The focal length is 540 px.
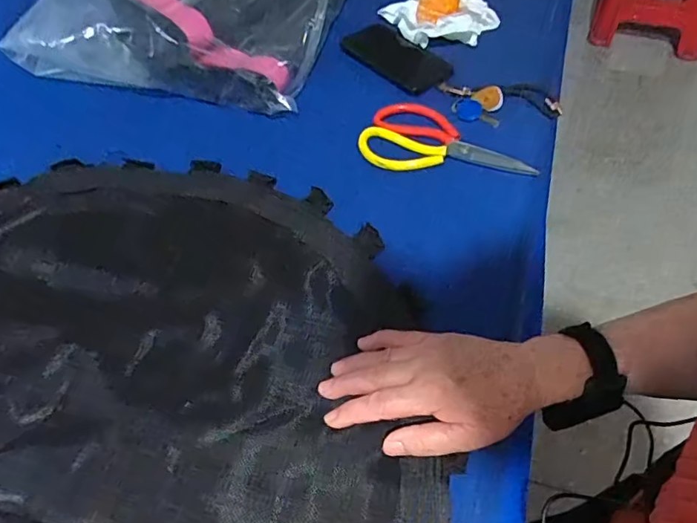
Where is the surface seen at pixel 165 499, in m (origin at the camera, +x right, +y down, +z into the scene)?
(-0.140, 0.187, 0.440)

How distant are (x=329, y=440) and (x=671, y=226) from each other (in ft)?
4.442

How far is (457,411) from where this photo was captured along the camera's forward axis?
405mm

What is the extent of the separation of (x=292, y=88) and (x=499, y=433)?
0.498m

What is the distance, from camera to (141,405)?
48.9 centimetres

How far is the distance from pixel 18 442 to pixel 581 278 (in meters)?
1.236

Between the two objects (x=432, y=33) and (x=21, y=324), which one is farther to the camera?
(x=432, y=33)

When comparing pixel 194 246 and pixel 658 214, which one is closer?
pixel 194 246

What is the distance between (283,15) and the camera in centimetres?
75.8

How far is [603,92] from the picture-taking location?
1786mm

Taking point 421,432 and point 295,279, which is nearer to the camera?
point 421,432

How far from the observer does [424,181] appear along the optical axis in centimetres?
63.2

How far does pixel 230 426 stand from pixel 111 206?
313 mm

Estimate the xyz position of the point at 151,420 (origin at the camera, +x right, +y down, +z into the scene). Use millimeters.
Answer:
(-163, 135, 479)

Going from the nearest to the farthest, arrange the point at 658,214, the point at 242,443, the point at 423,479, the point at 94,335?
the point at 423,479 → the point at 242,443 → the point at 94,335 → the point at 658,214

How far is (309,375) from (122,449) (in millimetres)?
161

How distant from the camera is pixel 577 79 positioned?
1.871 meters

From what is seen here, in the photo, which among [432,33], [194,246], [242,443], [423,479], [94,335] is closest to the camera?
[423,479]

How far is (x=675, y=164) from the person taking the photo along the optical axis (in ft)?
5.058

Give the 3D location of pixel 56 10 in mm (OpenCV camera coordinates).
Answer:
(-374, -327, 775)

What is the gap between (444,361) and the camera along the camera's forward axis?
428 millimetres

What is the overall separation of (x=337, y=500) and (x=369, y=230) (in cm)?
26.5

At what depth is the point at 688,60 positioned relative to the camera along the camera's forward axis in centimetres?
185.8
